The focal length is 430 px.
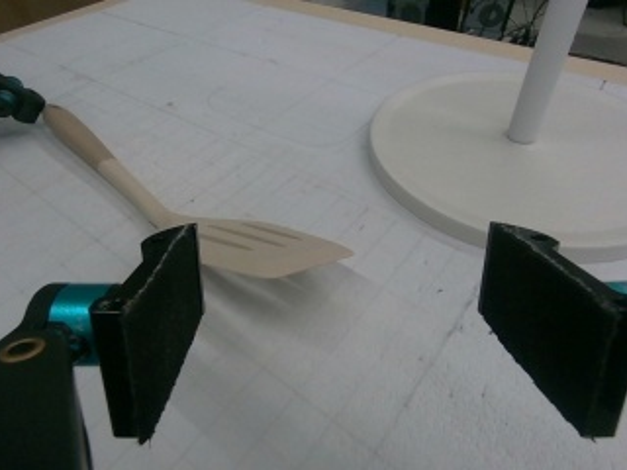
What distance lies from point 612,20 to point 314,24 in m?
2.43

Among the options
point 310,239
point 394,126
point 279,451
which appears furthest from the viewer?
point 394,126

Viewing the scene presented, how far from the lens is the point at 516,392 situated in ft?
0.60

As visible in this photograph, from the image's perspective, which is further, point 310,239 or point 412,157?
point 412,157

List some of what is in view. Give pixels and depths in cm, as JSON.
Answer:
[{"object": "spatula blade", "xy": [255, 243], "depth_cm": 22.3}]

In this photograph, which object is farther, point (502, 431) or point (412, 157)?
point (412, 157)

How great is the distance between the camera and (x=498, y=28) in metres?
1.63

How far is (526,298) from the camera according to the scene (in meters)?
0.09

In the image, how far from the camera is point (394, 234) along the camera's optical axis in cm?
25.2

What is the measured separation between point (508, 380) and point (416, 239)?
89 millimetres

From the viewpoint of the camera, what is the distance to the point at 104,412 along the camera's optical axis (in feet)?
0.59

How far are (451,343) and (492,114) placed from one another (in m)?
0.20

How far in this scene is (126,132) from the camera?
1.115 feet

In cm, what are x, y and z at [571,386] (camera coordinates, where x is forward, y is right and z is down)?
(7.6, 4.5, 2.7)

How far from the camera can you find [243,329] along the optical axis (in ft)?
0.68

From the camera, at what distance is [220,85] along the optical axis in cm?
39.5

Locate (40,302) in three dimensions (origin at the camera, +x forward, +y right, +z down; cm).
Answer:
(7.4, -4.9, 1.2)

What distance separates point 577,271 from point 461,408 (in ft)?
0.40
